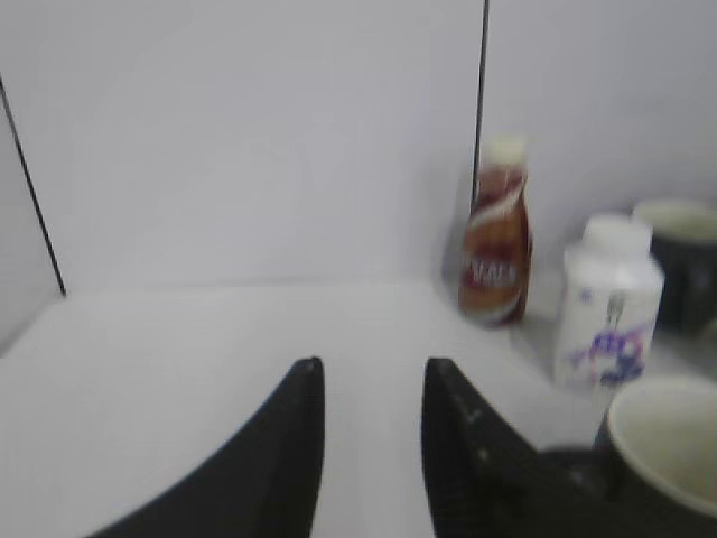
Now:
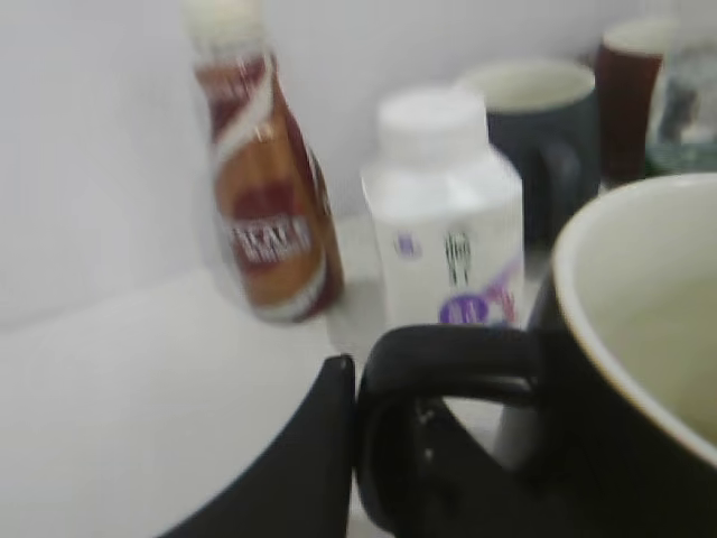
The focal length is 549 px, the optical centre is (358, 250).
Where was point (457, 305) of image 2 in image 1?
[606, 337]
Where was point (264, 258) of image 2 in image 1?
[484, 282]
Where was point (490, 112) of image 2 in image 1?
[654, 236]
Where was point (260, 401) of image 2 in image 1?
[464, 365]
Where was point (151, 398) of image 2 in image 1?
[399, 346]
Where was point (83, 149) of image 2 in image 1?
[388, 193]
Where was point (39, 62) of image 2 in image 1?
[385, 142]
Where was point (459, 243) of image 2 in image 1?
[618, 303]
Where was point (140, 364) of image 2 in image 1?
[391, 326]
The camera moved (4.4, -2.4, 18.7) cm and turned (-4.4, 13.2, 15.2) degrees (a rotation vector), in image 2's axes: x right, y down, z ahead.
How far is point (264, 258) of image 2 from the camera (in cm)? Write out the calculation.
Match in image 1: (484, 282)
Lens distortion: small
Corrected for the turn = (484, 282) rotated by (4.4, -13.2, -15.2) degrees = (355, 223)
Shift in x = 355 - 264 = 91 px
Pixels from centre = 355 - 358 = -3 px
Depth = (focal length * move right - pixels from centre * move ahead) / shift = (549 * 4.4 - (-3) * 18.7) / 91 = (2415.6 - (-56.1)) / 91 = 2471.7 / 91 = 27.2 cm
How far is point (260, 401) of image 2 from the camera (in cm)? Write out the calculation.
Match in image 1: (464, 365)
Lens distortion: small
Corrected for the turn = (464, 365) rotated by (4.4, -13.2, -15.2) degrees = (357, 306)
Shift in x = 357 - 260 = 97 px
Pixels from centre = 357 - 358 = -1 px
Depth = (focal length * move right - pixels from centre * move ahead) / shift = (549 * 4.4 - (-1) * 18.7) / 97 = (2415.6 - (-18.7)) / 97 = 2434.3 / 97 = 25.1 cm
